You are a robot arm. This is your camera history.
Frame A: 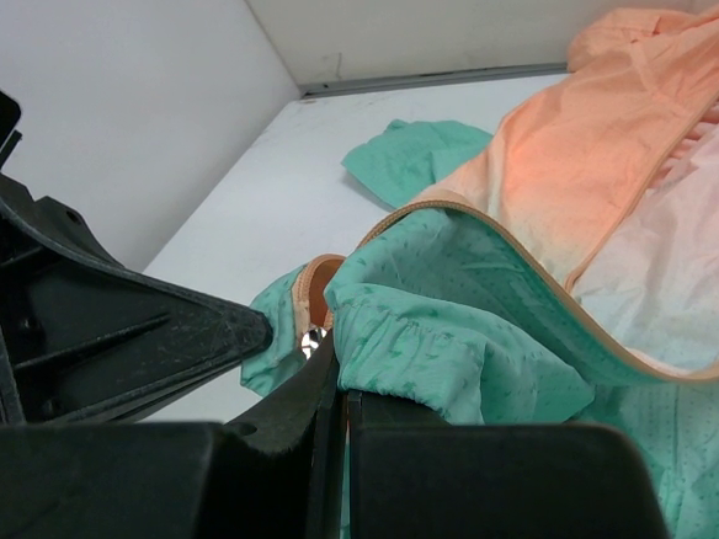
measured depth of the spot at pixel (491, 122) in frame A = 23 in
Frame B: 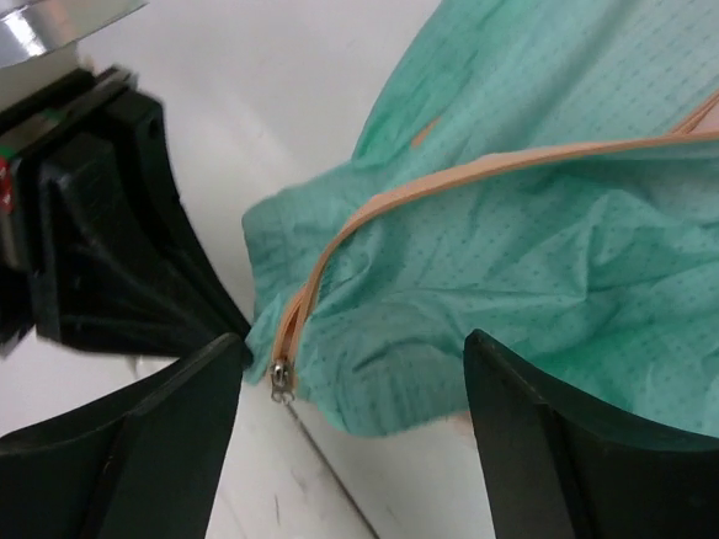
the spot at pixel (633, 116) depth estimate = 9 in
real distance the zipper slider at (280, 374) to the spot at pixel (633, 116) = 8 in
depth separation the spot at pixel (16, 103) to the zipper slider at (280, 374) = 3 in
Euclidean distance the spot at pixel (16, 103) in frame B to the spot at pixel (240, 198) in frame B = 10 in
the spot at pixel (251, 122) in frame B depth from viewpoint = 16 in
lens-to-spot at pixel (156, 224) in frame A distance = 29 in
